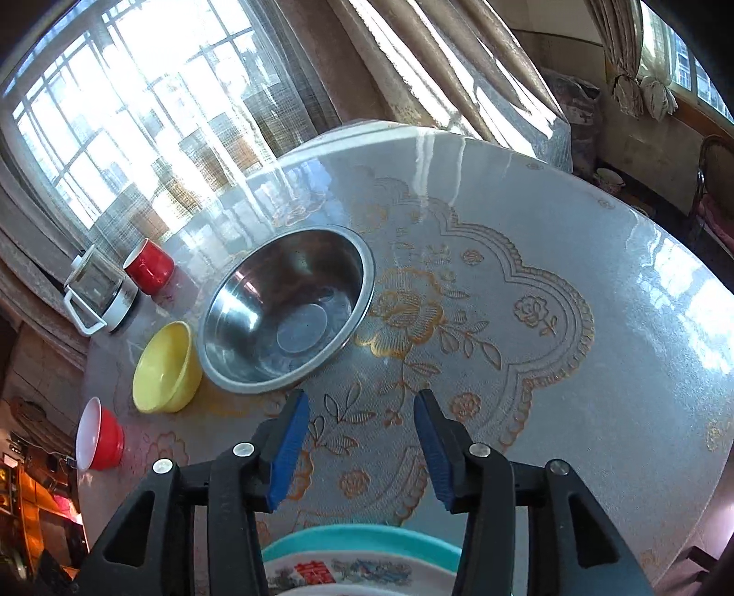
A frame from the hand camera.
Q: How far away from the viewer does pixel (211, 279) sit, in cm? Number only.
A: 38.8
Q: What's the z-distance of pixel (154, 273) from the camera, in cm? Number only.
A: 42.1
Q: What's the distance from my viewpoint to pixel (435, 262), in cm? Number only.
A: 26.3
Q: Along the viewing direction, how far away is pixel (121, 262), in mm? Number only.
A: 712
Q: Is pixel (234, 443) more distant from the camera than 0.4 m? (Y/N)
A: N
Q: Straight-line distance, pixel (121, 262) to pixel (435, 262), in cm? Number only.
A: 103.2
